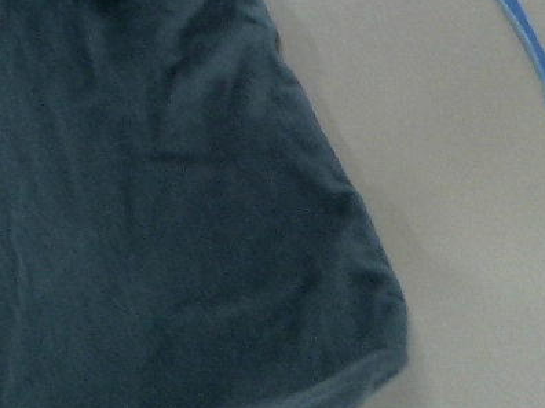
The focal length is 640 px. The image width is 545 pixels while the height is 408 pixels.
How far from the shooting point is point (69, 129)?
0.32 metres

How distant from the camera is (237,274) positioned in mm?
312

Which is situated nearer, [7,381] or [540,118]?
[540,118]

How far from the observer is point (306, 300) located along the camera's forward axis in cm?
30.7

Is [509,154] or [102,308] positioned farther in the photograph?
[102,308]

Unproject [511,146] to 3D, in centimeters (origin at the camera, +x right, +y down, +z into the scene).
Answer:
(10.3, -2.5, 28.2)

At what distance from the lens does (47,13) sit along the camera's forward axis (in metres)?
0.31

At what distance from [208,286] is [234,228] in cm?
3.3

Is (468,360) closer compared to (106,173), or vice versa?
(468,360)

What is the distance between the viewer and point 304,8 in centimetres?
29.1

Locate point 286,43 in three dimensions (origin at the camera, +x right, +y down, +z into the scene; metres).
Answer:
(0.007, -0.075, 0.295)

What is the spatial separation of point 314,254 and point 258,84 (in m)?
0.09

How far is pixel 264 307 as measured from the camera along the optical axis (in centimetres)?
31.2

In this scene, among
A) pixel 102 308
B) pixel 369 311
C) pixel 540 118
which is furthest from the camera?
pixel 102 308

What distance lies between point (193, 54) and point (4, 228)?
0.14m

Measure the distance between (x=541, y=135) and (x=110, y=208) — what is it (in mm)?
203

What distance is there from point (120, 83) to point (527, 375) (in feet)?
0.77

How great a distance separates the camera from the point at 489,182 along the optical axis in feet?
0.94

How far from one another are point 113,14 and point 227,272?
13.9 centimetres

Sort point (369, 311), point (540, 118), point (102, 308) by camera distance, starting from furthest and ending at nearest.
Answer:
point (102, 308) → point (369, 311) → point (540, 118)

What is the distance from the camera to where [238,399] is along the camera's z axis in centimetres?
31.9

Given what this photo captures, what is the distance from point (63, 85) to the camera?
0.32 metres

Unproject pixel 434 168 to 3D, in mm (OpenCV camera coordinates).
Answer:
(72, -16, 289)
